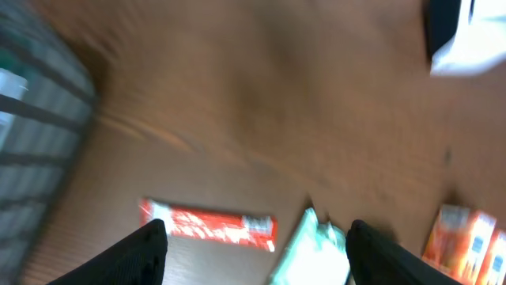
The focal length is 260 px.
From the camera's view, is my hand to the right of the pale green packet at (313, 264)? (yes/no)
no
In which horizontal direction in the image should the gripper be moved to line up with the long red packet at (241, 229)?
left
